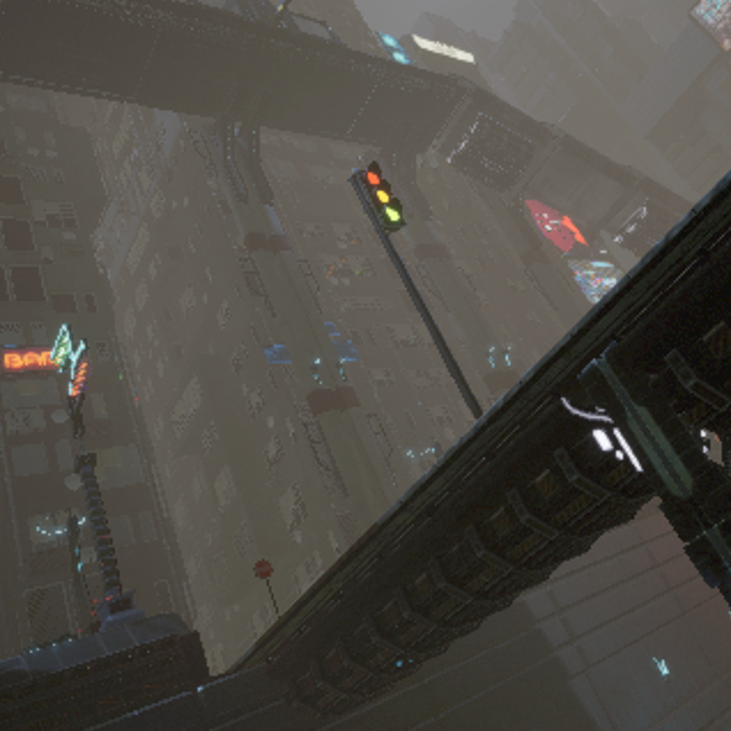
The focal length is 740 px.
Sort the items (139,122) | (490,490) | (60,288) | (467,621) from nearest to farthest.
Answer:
(490,490)
(467,621)
(60,288)
(139,122)

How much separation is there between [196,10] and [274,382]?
1835 cm

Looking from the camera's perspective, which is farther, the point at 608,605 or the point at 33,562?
the point at 33,562

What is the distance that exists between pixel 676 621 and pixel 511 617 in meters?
8.00

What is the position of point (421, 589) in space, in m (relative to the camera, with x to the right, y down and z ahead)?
(1.20, 4.26, 14.97)

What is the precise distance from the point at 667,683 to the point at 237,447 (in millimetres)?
23602

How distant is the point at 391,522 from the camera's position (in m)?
14.7

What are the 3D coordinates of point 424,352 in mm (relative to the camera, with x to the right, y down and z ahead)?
(3977, -1081, 47261)

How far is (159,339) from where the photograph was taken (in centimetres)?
5091

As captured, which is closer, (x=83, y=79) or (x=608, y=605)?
(x=608, y=605)

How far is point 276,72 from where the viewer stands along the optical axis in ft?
120

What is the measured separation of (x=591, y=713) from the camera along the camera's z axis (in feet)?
77.2

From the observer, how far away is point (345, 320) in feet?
150

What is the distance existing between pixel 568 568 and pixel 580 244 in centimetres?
4407

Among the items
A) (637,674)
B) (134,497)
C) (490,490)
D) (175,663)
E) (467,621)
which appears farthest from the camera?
(134,497)

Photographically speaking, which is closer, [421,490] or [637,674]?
[421,490]

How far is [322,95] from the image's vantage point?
38960 millimetres

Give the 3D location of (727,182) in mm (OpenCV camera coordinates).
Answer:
(4372, -2215, 8197)

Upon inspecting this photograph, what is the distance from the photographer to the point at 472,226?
187 ft

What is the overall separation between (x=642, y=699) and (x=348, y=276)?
3065 cm

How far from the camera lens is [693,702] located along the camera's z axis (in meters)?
25.4

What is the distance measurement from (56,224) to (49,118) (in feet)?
28.0

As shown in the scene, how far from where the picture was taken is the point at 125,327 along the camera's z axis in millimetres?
56282
